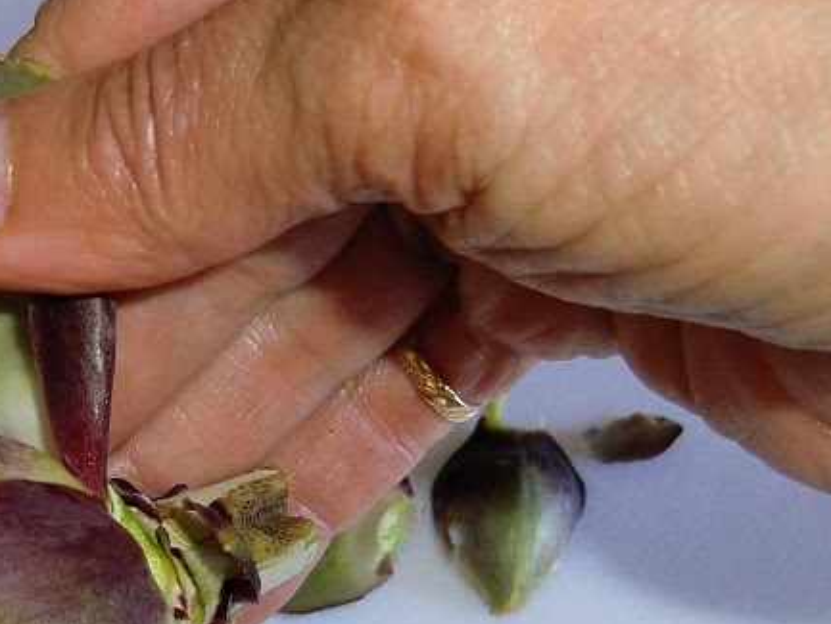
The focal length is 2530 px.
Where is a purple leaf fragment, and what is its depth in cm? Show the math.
Pixel: (77, 377)
Endpoints: (68, 296), (91, 490)
Size in the image = sqrt((91 - 68)^2 + (490 - 296)^2) = 195 px
True size ≈ 2.4 cm
Distance from the camera = focal length * true size / size in the image = 2530 * 2.4 / 195 = 31.1 cm
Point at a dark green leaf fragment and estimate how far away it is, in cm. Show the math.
Pixel: (505, 507)
Endpoints: (499, 404), (501, 611)
Size in the image = sqrt((501 - 499)^2 + (611 - 404)^2) = 207 px
True size ≈ 3.1 cm
Distance from the camera = focal length * true size / size in the image = 2530 * 3.1 / 207 = 37.9 cm
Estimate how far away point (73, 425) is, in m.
0.31
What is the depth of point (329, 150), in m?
0.29
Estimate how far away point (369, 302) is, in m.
0.37
